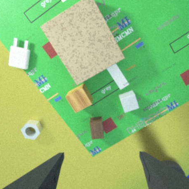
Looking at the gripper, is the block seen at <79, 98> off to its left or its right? left
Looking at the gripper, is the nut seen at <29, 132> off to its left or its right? left
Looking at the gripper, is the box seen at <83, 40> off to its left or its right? left
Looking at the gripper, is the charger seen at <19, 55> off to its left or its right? left
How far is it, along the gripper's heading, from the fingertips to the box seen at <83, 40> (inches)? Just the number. 8.8
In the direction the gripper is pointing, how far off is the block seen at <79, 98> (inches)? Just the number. 9.1
